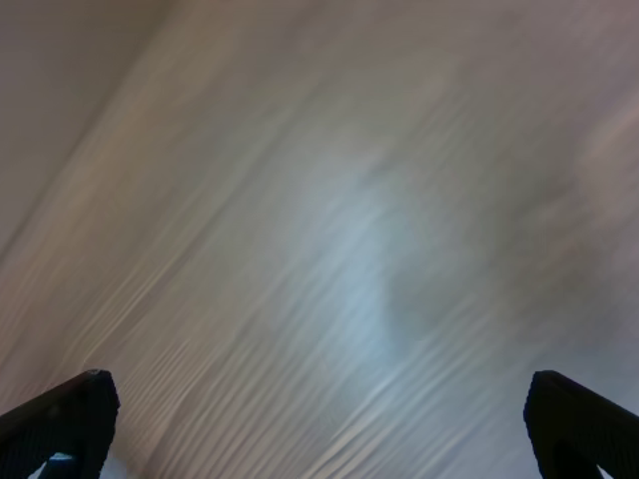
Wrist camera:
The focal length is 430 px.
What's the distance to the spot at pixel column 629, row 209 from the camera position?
Approximately 307 mm.
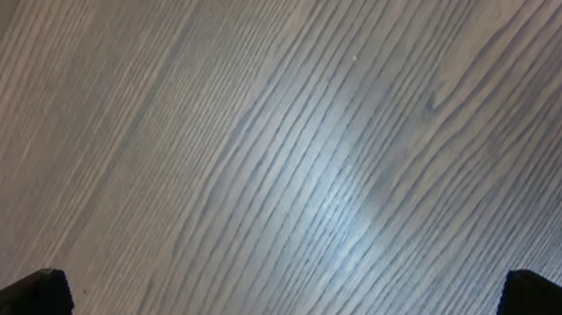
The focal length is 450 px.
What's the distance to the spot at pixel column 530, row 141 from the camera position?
Approximately 312 mm.
